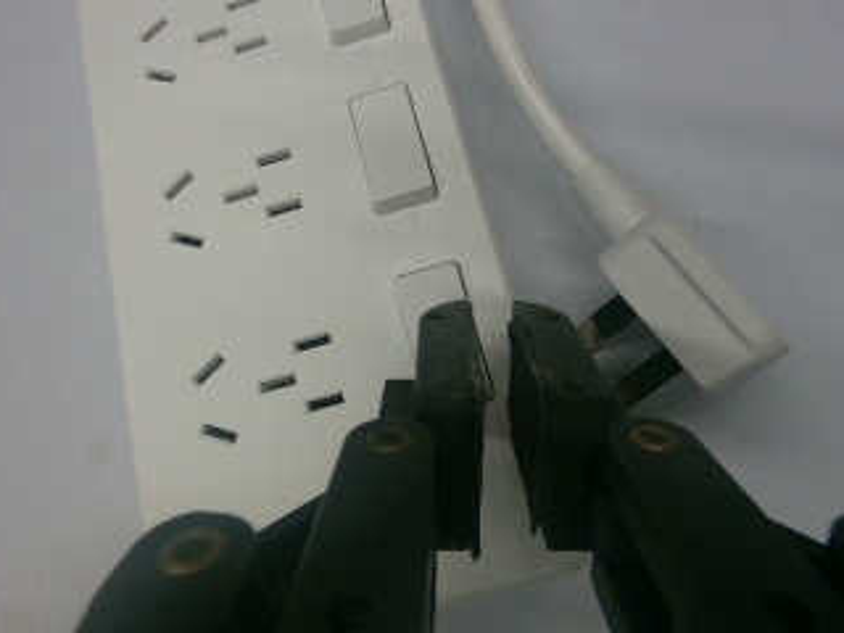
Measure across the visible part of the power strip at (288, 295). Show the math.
Actual size ≈ 8.5 cm
Endpoints: (116, 318), (501, 267)
Apparent size = √((501 - 116)² + (318 - 267)²) = 388 px
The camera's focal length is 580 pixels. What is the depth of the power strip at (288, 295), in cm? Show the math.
Distance = focal length · actual size / apparent size = 580 · 8.5 / 388 = 12.7 cm
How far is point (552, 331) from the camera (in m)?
0.087
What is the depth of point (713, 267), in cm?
10.0
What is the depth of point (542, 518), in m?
0.076
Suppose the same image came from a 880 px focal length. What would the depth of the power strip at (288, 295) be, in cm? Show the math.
Distance = focal length · actual size / apparent size = 880 · 8.5 / 388 = 19.3 cm
